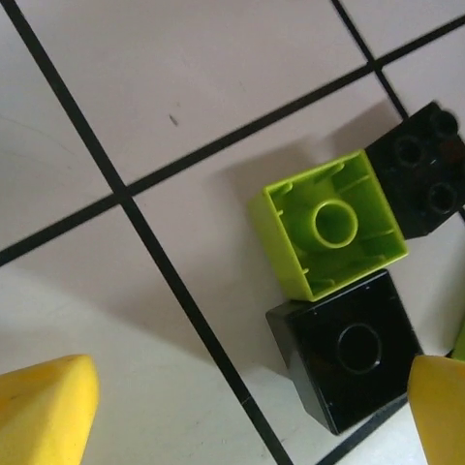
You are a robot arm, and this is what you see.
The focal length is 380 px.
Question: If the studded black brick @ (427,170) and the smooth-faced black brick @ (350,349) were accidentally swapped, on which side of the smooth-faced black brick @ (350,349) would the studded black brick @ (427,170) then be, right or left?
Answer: left

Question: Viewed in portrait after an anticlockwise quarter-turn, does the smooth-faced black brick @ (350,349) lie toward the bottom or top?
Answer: top

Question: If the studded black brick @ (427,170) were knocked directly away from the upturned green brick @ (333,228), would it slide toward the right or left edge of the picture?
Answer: right

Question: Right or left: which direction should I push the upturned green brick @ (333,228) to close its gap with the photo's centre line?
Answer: left

